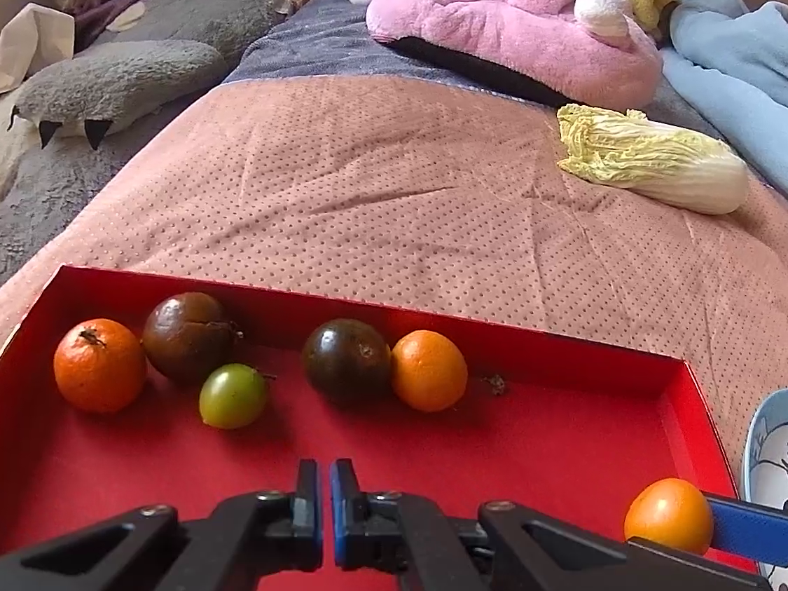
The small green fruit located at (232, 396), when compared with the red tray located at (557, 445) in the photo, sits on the left.
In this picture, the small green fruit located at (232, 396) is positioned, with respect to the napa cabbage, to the left.
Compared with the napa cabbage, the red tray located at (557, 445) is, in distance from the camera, closer.
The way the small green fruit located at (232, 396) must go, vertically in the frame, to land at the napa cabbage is up.
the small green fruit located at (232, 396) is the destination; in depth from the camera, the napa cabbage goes closer
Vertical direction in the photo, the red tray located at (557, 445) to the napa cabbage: up.
